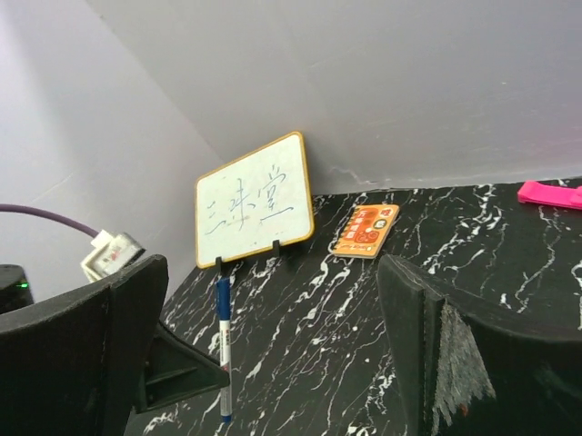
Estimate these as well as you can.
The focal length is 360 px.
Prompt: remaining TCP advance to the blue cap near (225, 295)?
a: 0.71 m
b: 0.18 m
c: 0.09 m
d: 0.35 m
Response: c

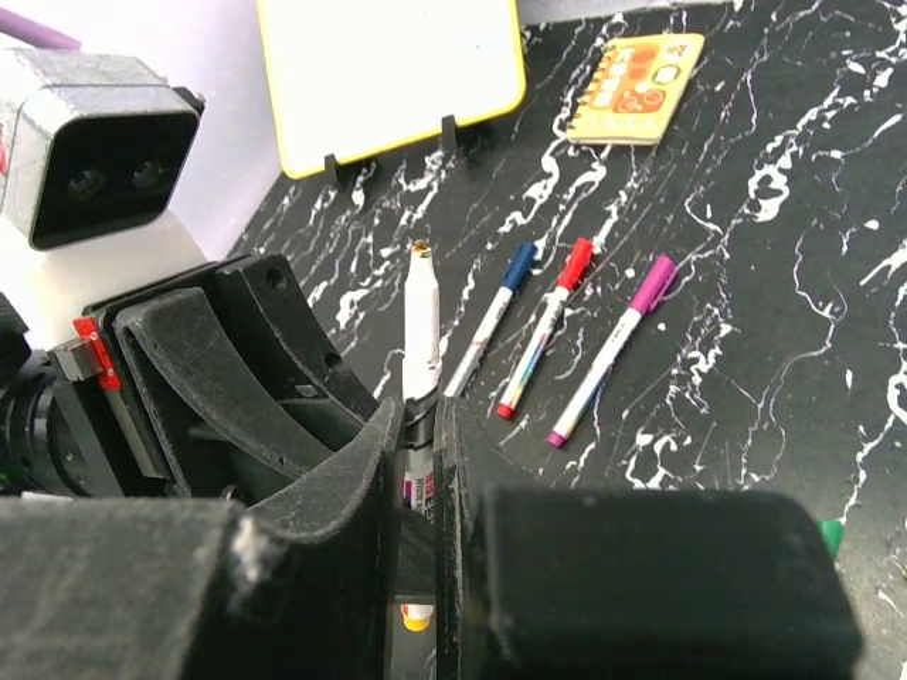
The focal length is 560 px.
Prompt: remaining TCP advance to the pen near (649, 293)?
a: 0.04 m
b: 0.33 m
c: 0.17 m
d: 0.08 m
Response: c

